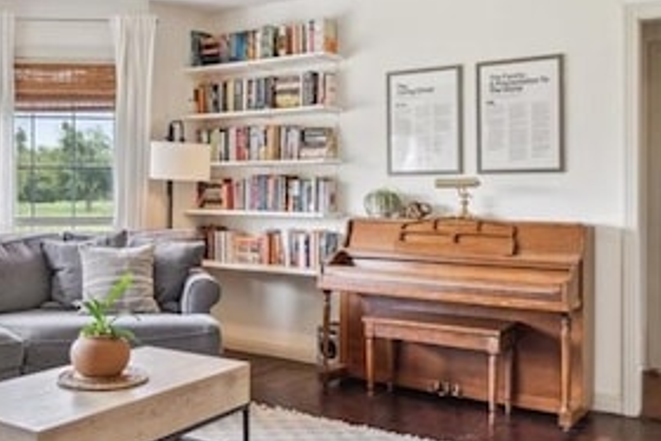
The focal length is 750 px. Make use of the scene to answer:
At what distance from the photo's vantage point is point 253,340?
5.19m

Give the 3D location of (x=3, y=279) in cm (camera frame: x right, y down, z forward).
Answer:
(-181, 33, 392)

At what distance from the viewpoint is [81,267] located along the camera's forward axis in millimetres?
4115

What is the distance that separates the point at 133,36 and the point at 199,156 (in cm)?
93

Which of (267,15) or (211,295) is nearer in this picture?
(211,295)

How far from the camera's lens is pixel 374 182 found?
477 cm

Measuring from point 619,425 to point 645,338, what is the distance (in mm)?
1288

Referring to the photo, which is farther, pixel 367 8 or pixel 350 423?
pixel 367 8

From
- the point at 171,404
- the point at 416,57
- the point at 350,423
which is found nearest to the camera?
the point at 171,404

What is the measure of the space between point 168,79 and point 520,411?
3024 millimetres

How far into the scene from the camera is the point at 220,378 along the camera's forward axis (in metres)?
2.78

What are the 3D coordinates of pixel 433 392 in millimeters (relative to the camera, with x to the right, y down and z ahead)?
(531, 935, 4287)

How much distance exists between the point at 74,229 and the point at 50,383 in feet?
8.18

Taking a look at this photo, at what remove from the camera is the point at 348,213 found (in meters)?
4.86

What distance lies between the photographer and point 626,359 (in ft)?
13.6

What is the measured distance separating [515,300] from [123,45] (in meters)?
2.90

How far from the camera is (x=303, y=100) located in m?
4.85

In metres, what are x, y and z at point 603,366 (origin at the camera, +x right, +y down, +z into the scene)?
(1.37, 0.75, 4.20)

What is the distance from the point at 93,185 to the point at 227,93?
114 centimetres

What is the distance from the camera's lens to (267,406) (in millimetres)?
3916

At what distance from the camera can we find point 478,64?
4422mm

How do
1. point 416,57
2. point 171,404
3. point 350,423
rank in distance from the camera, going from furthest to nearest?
point 416,57 → point 350,423 → point 171,404
